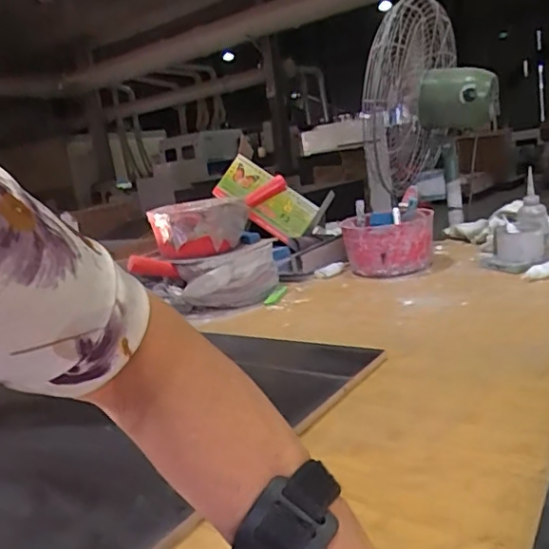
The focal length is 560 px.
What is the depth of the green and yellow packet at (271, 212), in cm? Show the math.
Edge pixels: (224, 173), (307, 228)
Physical span ≈ 22.8 cm
Apparent span = sqrt((307 - 224)^2 + (228 - 173)^2) = 100 px
Distance from the camera = focal length * physical span / apparent span = 560 * 22.8 / 100 = 127.7 cm
